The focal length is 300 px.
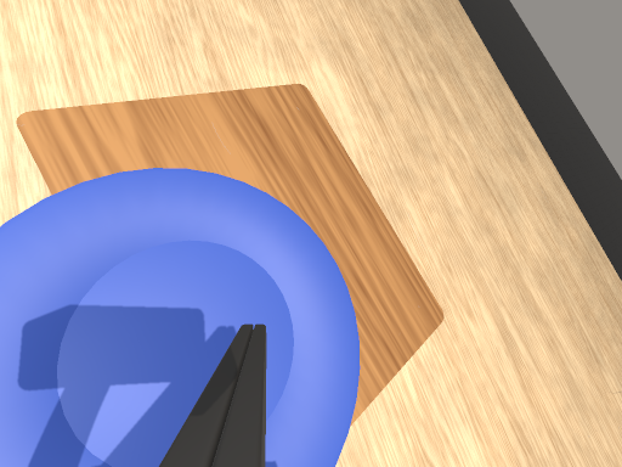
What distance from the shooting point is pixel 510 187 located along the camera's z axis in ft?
1.465

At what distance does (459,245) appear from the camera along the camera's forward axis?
0.336 meters

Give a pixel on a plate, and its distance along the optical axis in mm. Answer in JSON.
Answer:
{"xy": [162, 319], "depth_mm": 170}

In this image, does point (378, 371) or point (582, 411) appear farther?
point (582, 411)

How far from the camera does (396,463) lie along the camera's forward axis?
0.689ft

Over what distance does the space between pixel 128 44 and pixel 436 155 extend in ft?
1.109

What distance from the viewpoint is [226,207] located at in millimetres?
205

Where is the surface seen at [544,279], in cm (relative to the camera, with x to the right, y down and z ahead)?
(31.1, 6.1, 39.9)

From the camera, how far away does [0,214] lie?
0.156 meters

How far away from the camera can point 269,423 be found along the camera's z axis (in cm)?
17.6

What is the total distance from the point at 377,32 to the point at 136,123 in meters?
0.366

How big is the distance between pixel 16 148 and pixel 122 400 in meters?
0.151

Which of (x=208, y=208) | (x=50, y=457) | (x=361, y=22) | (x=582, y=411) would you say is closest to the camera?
(x=50, y=457)

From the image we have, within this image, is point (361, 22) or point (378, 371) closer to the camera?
point (378, 371)

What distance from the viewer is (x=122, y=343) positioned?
15.7cm

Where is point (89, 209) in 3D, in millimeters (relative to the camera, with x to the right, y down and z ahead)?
(-122, -13, 165)

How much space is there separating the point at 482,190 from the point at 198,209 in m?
0.372

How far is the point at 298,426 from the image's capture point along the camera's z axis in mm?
178
